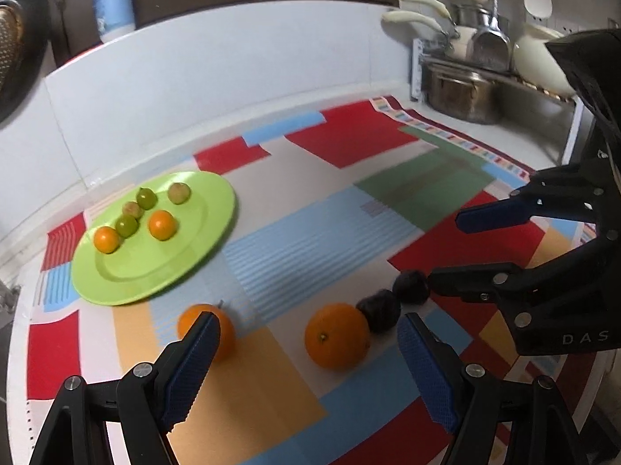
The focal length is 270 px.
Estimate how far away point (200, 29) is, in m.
0.285
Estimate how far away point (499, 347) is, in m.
0.152
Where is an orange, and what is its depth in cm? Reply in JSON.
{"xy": [337, 335], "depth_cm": 14.3}
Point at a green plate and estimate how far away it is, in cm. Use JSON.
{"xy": [145, 265], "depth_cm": 23.9}
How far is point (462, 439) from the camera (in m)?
0.044
